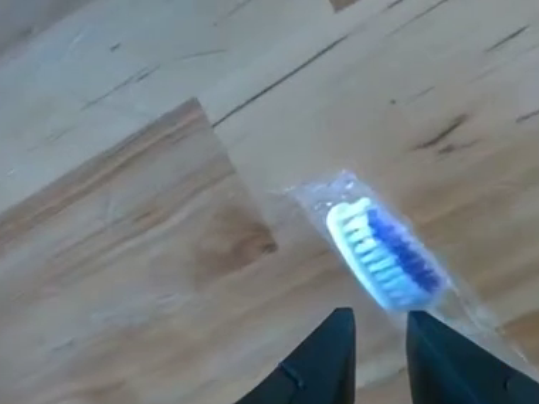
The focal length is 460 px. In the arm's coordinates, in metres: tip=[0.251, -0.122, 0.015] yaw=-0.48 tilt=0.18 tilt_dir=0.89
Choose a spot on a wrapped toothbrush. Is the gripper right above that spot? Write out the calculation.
Wrapped toothbrush: pixel (383, 260)
Spot straight below the gripper: (368, 312)
Gap right in the image: about 0.002 m
Gap up in the image: about 0.017 m
Image right, in the arm's axes = (cos(yaw), sin(yaw)) = (cos(-0.48), sin(-0.48)) = (0.887, -0.462)
Image up, in the arm's axes = (-sin(yaw), cos(yaw)) = (0.462, 0.887)
Move = gap right * image right + gap up * image up = 0.002 * (0.887, -0.462) + 0.017 * (0.462, 0.887) = (0.010, 0.014) m
New position = tip + move = (0.251, -0.122) + (0.010, 0.014) = (0.261, -0.108) m
Length of the move = sqrt(0.010^2 + 0.014^2) = 0.017 m
Lined up (within 0.02 m)? 0.017 < 0.02, so yes
